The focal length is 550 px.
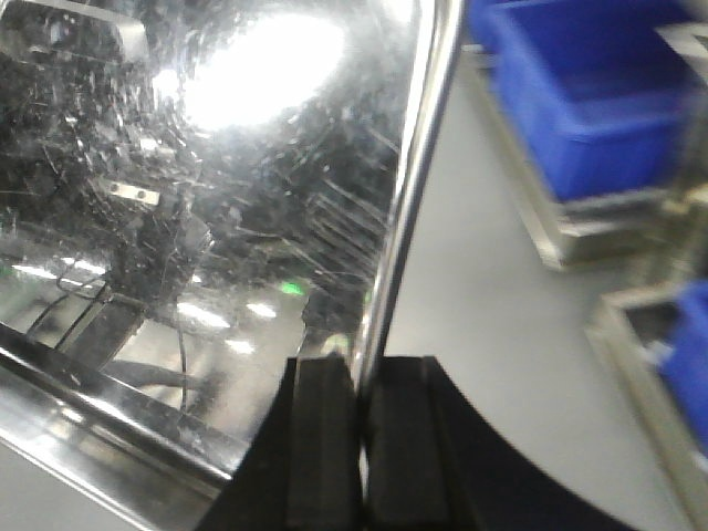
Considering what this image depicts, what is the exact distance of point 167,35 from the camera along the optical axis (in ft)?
0.45

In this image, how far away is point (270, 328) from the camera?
6.34 inches

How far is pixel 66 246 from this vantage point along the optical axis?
17.5cm

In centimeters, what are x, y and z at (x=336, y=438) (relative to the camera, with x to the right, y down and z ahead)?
(-0.3, 3.2, 9.2)

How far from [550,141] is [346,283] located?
3.312 feet

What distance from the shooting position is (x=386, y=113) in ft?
0.41

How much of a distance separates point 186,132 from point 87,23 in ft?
0.18

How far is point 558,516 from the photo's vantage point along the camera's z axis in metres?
0.07

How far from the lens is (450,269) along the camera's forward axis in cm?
106.6

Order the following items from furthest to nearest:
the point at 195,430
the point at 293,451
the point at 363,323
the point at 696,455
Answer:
the point at 696,455 → the point at 195,430 → the point at 363,323 → the point at 293,451

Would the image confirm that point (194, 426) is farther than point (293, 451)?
Yes

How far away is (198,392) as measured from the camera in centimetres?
17.0

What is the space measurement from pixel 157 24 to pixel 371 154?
0.219ft

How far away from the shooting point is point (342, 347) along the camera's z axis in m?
0.16

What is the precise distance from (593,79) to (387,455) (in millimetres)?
1307

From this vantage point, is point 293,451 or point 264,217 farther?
point 264,217

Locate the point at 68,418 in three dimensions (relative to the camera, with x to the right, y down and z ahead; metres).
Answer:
(-0.104, 0.063, 0.202)

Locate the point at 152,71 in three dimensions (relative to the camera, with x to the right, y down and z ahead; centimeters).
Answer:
(-5.1, -4.5, 14.1)

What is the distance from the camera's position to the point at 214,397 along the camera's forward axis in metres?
0.17

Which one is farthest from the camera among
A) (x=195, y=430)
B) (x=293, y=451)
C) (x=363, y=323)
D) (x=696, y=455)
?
(x=696, y=455)

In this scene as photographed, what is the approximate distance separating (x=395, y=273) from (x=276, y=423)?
0.04m

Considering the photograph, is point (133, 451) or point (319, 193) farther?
point (133, 451)

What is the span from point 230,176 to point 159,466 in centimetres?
10.9
